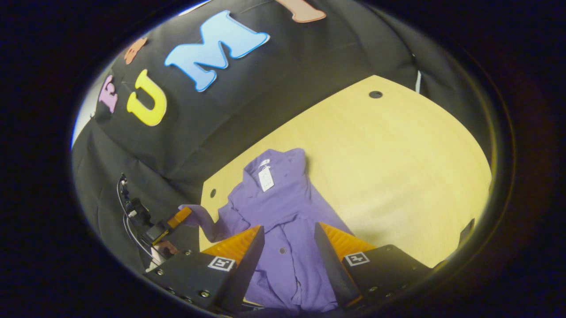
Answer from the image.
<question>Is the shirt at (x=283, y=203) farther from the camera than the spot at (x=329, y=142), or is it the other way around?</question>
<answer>The spot at (x=329, y=142)</answer>
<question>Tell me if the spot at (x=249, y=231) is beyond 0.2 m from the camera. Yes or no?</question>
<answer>No</answer>
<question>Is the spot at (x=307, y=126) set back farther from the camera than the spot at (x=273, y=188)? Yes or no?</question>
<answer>Yes</answer>
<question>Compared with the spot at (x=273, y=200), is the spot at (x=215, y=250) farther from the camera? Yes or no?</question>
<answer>No</answer>
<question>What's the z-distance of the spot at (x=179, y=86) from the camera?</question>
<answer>0.372 m</answer>
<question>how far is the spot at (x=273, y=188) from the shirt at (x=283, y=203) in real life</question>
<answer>0.070 m</answer>
